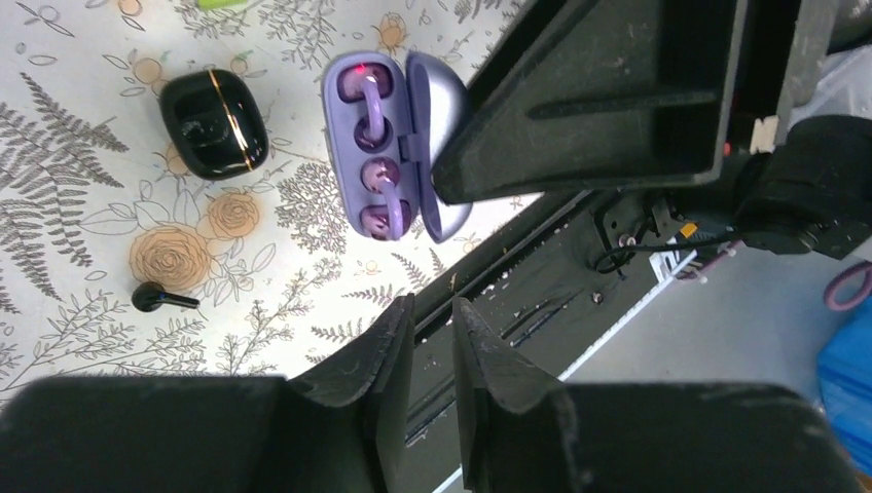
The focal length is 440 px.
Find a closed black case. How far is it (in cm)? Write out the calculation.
Position in the image: (213, 123)
Opposite edges: (194, 73), (235, 175)
Size in the image = sqrt((235 - 194)**2 + (175 - 73)**2) = 110 px
Actual size ~ 5.2 cm
Distance from the camera = focal length * actual size / size in the image = 440 * 5.2 / 110 = 20.8 cm
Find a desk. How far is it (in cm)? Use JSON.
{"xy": [61, 123], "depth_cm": 21.1}
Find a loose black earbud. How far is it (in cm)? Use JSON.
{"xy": [155, 299], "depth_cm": 23.1}
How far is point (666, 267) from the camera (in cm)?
41.8
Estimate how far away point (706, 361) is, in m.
0.487
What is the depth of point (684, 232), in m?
0.406
